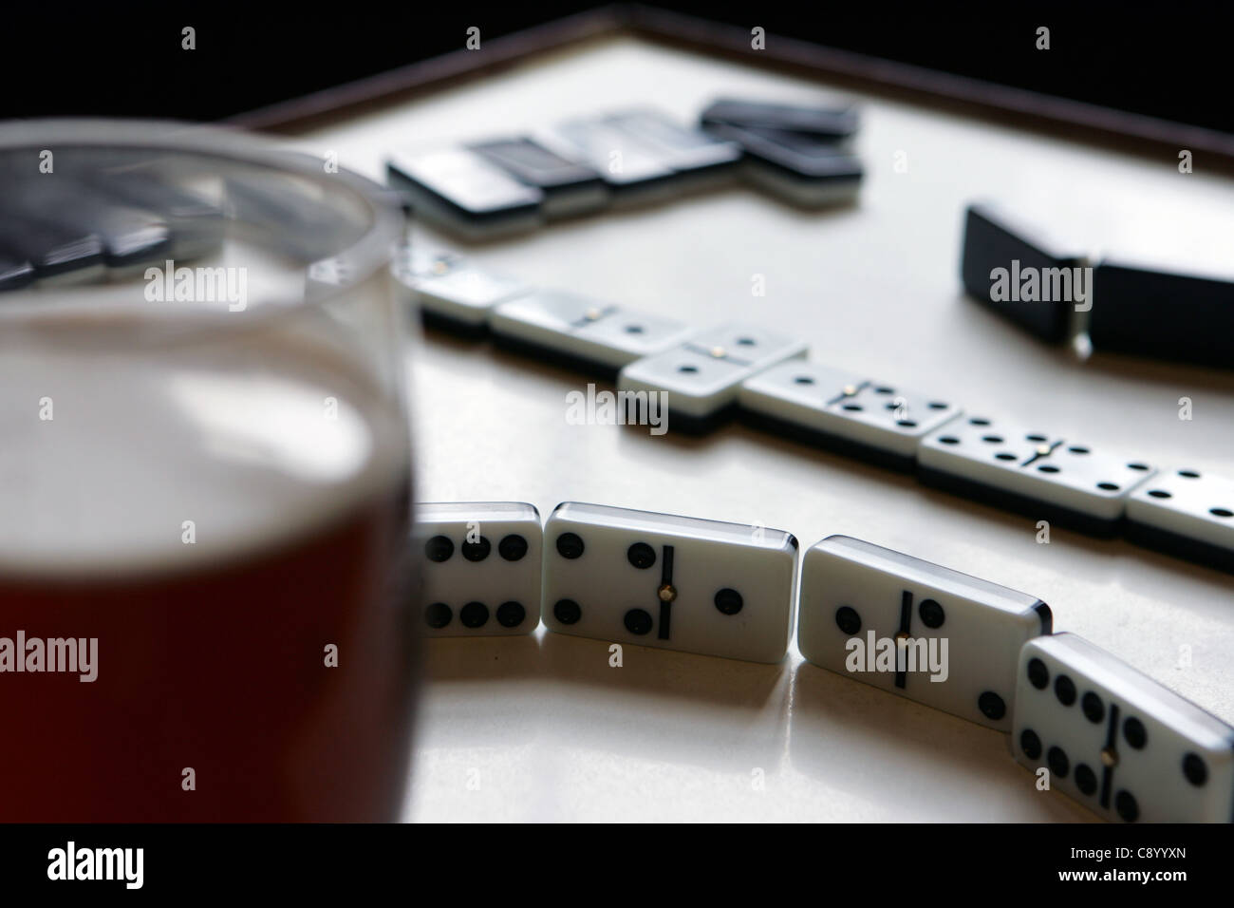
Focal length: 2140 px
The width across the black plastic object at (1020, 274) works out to 24mm.
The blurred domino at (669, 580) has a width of 26mm.
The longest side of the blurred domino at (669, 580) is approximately 49mm.
